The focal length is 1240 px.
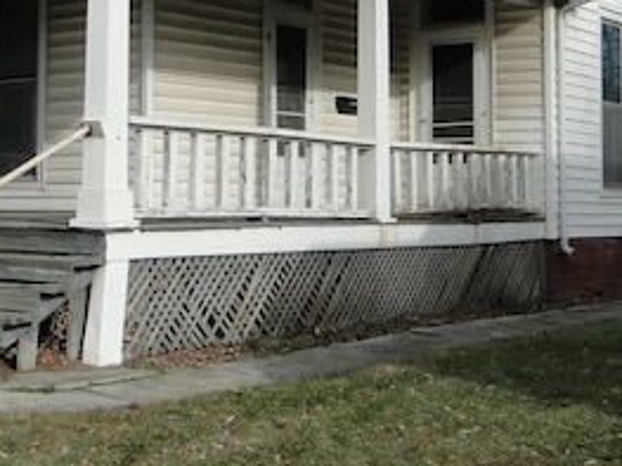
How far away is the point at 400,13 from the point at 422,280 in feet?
12.7

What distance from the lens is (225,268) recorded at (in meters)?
9.99

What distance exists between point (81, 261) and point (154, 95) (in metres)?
3.27

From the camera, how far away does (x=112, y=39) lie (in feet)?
28.8

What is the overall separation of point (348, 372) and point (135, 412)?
1.97 meters

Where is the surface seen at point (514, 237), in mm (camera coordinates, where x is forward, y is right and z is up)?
(13852, 2203, -33)

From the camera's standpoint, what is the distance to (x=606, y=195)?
15.5 metres

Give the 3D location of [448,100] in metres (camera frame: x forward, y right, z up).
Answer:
(14.75, 1.61, 1.57)

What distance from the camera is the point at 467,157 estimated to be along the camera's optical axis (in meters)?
13.6

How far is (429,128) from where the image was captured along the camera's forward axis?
14.7 m

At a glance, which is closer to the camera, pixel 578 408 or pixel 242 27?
pixel 578 408

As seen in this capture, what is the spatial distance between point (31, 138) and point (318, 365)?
4.83 m

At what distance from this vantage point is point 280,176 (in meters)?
11.0

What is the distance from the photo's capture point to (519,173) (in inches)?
562

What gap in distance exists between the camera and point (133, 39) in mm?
11600

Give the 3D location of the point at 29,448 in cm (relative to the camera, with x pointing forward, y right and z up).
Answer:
(608, -137, -104)

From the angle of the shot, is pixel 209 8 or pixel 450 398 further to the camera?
pixel 209 8

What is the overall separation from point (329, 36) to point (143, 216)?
5.02 m

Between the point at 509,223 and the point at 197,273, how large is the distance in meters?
5.05

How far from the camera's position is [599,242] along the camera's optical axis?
604 inches

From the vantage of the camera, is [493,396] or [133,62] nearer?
[493,396]

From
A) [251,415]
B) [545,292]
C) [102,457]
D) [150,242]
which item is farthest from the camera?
[545,292]

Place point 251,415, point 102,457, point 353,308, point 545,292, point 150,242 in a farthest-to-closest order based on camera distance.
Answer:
point 545,292, point 353,308, point 150,242, point 251,415, point 102,457
